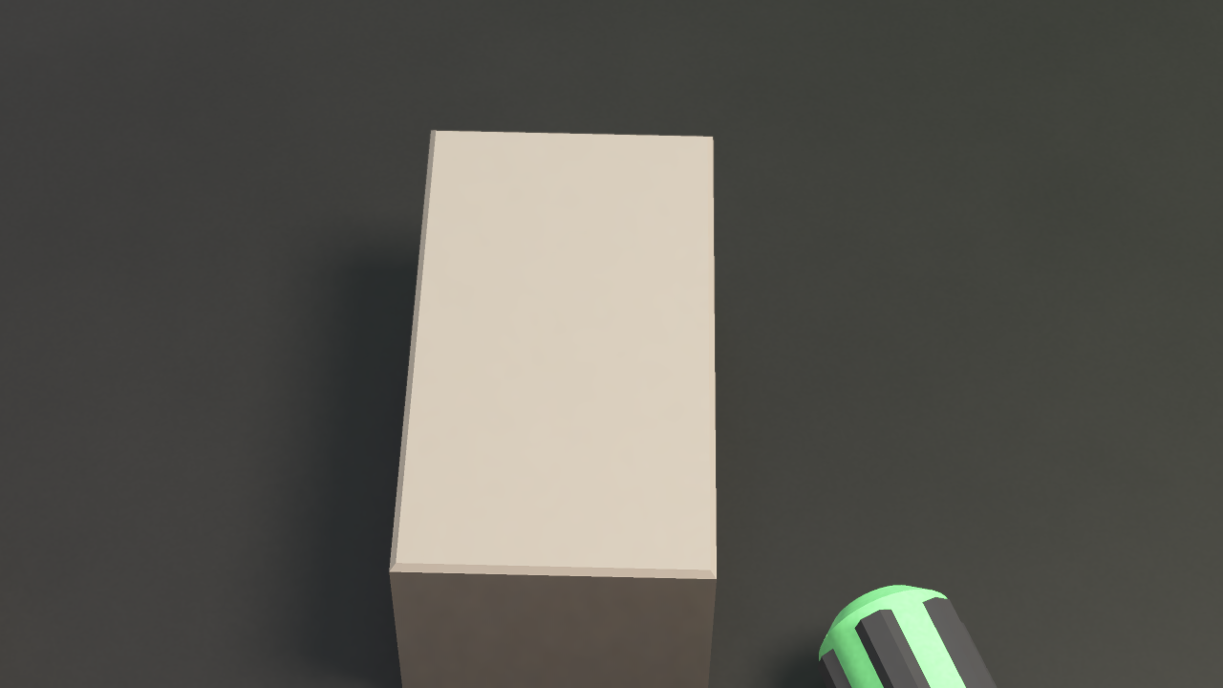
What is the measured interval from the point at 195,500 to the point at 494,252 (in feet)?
0.18

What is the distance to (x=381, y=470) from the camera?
0.34 m

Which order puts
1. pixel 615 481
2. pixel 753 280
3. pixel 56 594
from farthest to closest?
pixel 753 280 > pixel 56 594 > pixel 615 481

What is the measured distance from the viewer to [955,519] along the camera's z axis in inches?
13.08

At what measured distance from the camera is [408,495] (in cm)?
29.7

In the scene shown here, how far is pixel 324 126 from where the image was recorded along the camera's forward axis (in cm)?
37.9

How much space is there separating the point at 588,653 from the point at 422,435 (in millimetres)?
35

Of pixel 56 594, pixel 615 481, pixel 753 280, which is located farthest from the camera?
pixel 753 280

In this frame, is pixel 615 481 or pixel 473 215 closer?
pixel 615 481

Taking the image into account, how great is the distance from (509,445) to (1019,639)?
75 millimetres

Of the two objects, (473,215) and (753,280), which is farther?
(753,280)

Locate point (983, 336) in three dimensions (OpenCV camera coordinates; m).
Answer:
(0.055, -0.001, 0.353)

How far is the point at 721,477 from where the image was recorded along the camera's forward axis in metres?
0.34

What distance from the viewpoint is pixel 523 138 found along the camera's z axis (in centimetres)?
33.6

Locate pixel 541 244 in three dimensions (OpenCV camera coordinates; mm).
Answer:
(-10, -14, 324)

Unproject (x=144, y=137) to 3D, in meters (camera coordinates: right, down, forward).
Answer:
(-0.074, -0.033, 0.377)

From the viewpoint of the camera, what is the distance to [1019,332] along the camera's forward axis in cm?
35.4

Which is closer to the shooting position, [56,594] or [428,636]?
[428,636]

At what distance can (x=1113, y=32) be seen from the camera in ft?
1.29

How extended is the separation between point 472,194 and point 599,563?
0.208 ft

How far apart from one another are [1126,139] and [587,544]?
134 millimetres

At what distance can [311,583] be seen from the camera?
1.065ft
